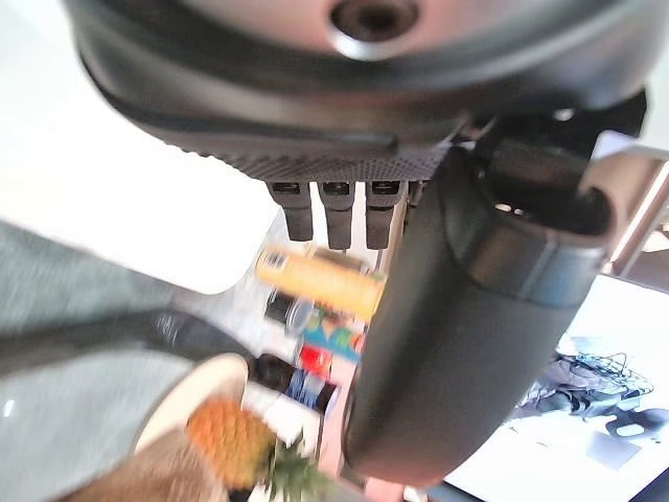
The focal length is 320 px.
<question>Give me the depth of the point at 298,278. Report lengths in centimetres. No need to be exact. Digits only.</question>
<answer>45</answer>
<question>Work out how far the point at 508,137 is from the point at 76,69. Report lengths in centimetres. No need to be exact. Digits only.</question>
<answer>27</answer>
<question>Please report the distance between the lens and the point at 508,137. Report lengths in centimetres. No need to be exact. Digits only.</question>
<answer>5</answer>
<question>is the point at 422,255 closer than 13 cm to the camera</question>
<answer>yes</answer>
